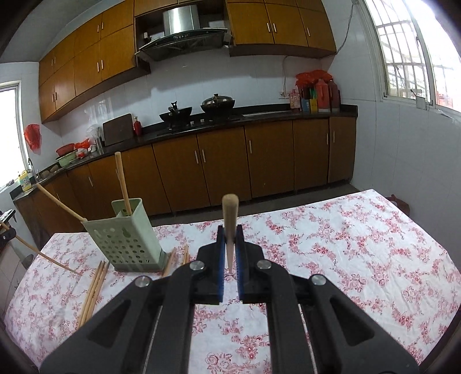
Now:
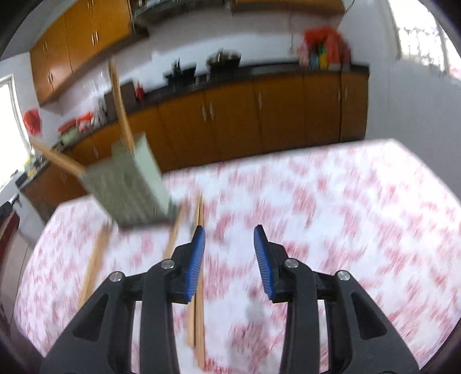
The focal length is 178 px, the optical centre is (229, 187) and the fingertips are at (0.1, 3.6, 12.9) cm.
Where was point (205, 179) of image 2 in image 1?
[192, 232]
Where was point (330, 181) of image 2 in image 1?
[302, 237]
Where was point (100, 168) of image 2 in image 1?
[101, 221]
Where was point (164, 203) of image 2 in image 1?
[155, 254]
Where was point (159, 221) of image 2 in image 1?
[151, 268]
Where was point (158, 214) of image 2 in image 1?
[150, 262]
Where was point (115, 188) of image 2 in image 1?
[114, 238]
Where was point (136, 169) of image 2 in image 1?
[132, 227]
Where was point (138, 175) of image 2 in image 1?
[134, 231]
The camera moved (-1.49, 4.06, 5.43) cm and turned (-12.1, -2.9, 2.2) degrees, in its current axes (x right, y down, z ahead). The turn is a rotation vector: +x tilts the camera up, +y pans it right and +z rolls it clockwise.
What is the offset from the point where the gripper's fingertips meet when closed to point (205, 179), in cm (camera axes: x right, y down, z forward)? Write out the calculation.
In image 1: (192, 232)
Lens distortion: too large to triangulate
Depth ≈ 38.0 cm
Right of the camera = (x − centre x) × depth / focal length = (205 − 229) × 38.0 / 178 = -5.1 cm
Down from the camera = (y − centre y) × depth / focal length = (179 − 187) × 38.0 / 178 = -1.7 cm
Offset = (right, down, depth) − fingertips = (-5.1, -1.7, 38.0) − (0.1, 3.6, 12.9) = (-5.2, -5.3, 25.1) cm
Between the fingers? no
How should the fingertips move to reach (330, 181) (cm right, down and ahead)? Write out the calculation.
In image 1: (302, 237)
Lens distortion: too large to triangulate
Depth ≈ 30.2 cm
Right of the camera ≈ 19.3 cm
Down from the camera ≈ -1.3 cm
Offset = (right, down, depth) − fingertips = (19.3, -1.3, 30.2) − (0.1, 3.6, 12.9) = (19.2, -4.9, 17.3) cm
Between the fingers? no
